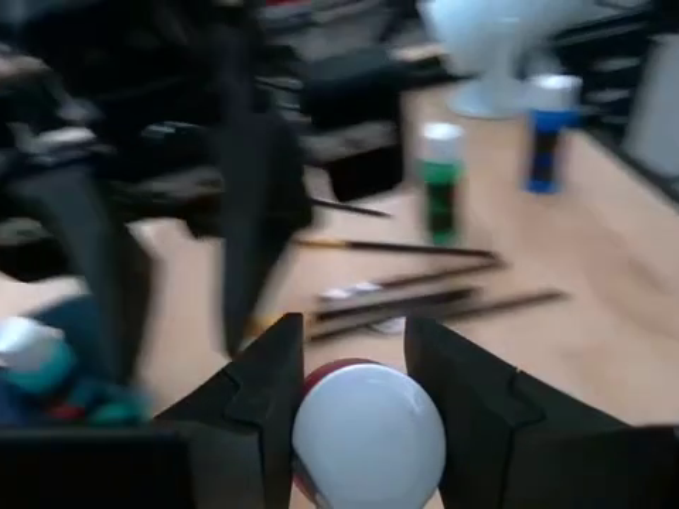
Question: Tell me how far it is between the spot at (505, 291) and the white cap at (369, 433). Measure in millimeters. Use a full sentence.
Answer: The spot at (505, 291) and the white cap at (369, 433) sit about 296 mm from each other.

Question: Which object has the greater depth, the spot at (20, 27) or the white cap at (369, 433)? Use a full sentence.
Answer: In terms of distance to the camera, between the spot at (20, 27) and the white cap at (369, 433) the larger belongs to the spot at (20, 27).

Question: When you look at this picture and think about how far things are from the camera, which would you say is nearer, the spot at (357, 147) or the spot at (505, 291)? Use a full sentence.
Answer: In the depth comparison of the spot at (357, 147) and the spot at (505, 291), the closer one is the spot at (357, 147).

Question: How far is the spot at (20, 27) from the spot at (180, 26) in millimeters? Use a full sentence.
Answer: As the crow flies, the spot at (20, 27) to the spot at (180, 26) is 49 mm.

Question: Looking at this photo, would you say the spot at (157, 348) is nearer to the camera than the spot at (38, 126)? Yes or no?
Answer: Yes.

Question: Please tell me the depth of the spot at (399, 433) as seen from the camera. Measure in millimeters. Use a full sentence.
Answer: The spot at (399, 433) appears at a camera distance of 79 mm.

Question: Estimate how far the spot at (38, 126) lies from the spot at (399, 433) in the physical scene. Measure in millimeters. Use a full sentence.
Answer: distance from the spot at (399, 433) to the spot at (38, 126) is roughly 2436 mm

